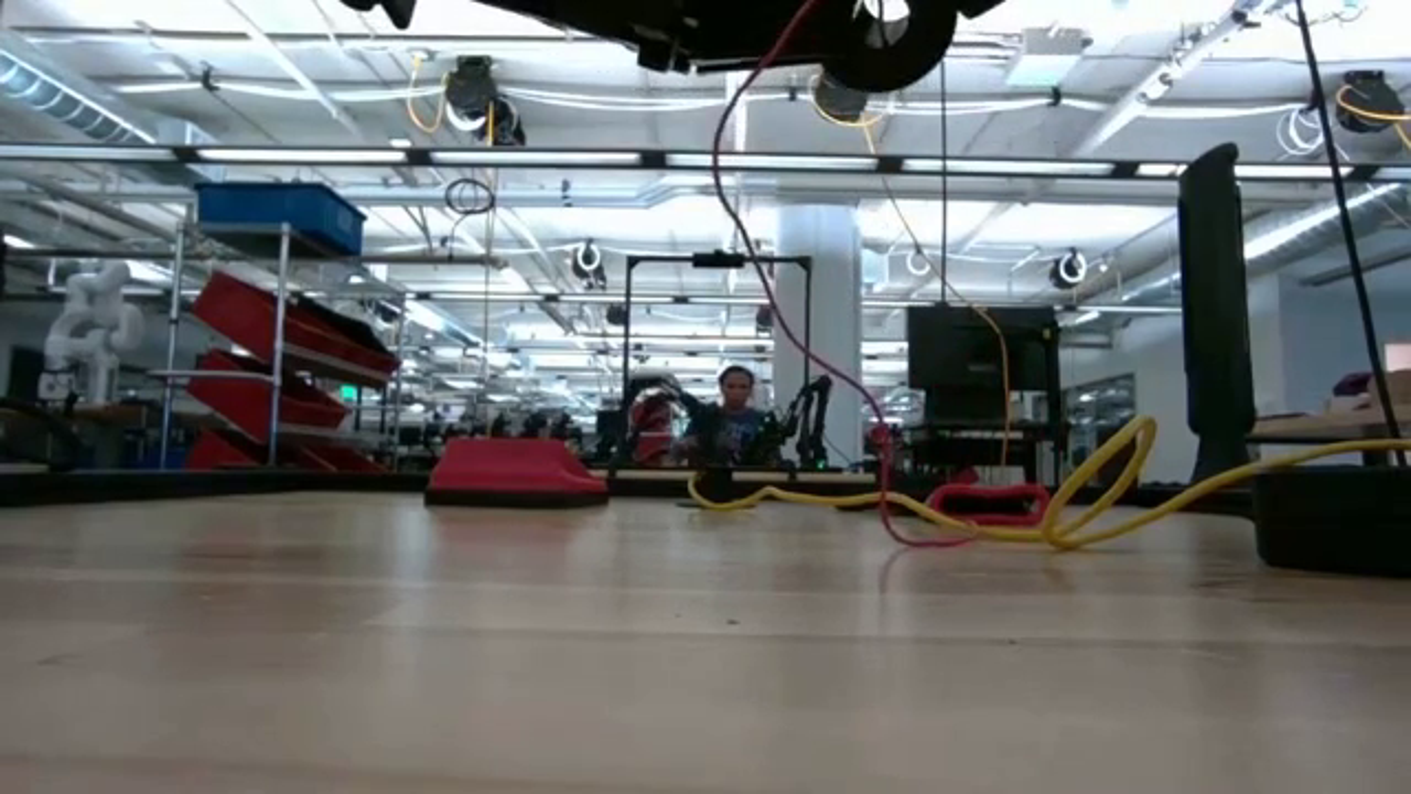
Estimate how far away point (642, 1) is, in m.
0.249
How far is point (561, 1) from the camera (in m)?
0.316
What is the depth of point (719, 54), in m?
0.307
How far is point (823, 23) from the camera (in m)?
0.315
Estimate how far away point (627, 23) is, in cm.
25.4
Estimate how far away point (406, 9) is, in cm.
32.7
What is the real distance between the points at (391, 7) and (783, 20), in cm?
17.4
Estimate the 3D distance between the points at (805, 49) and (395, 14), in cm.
18.5
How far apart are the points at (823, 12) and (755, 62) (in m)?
0.049
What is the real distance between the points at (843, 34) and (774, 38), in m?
0.032
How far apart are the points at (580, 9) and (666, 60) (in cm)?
8.1
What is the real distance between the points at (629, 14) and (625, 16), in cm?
0.3
